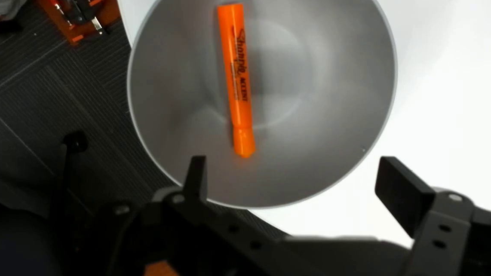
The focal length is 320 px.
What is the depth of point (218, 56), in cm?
24.7
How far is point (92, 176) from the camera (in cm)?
115.6
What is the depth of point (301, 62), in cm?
25.1
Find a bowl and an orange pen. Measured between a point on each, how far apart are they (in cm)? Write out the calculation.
Bowl: at (320, 40), depth ≈ 23.8 cm
Orange pen: at (231, 11), depth ≈ 21.5 cm
Offset in the image plane ≈ 6.8 cm
Depth offset = 23.8 − 21.5 = 2.3 cm
Total distance = √(offset in the image plane² + depth offset²) = √(6.8² + 2.3²) = 7.2 cm
